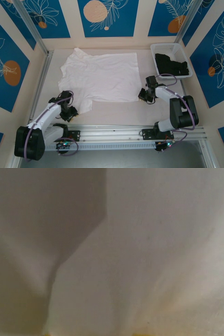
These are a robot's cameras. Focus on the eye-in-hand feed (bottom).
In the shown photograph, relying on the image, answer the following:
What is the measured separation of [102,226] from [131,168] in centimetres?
1.7

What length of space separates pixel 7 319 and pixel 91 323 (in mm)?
28

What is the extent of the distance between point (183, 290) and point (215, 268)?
0.49 inches

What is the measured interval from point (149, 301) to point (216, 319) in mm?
29

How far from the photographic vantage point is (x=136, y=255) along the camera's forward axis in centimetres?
8.2

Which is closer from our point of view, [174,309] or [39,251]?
[39,251]

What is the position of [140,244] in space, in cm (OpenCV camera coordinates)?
(0.8, -0.2, 8.0)

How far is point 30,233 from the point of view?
0.235 feet

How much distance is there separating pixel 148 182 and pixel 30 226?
0.033 metres

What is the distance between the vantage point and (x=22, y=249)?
0.243 feet

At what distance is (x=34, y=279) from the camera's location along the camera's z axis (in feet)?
0.264

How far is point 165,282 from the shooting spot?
90 mm

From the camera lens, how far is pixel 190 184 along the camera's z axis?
0.073m

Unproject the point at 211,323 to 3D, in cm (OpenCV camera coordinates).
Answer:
(3.7, 2.7, 10.4)

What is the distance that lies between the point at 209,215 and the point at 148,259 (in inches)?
0.83

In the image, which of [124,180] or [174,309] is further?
[174,309]

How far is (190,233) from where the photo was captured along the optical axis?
8.1 cm

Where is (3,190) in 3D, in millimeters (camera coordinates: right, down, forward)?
(-27, -15, 64)

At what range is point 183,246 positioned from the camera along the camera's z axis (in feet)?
0.274

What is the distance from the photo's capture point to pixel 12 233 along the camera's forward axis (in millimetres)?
71

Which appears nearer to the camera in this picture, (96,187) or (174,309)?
(96,187)
